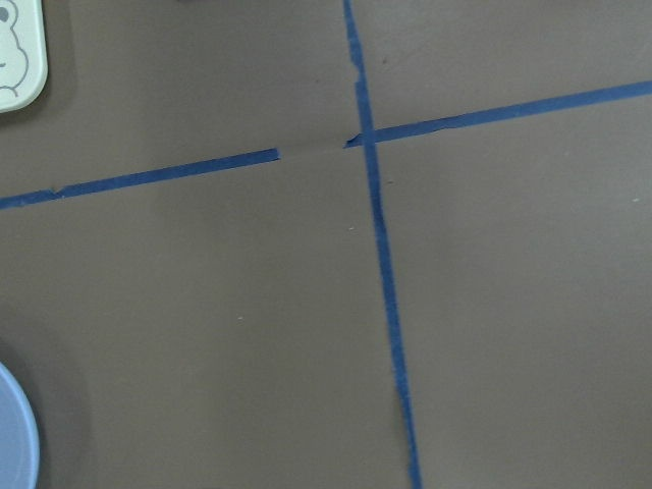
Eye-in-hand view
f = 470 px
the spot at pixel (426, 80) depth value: 14.4 in
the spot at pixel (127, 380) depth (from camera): 15.1 in
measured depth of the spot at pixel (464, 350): 14.0 in
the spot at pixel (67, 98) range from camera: 15.6 in
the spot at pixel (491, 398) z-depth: 13.9 in
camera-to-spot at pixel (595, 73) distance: 13.9 in
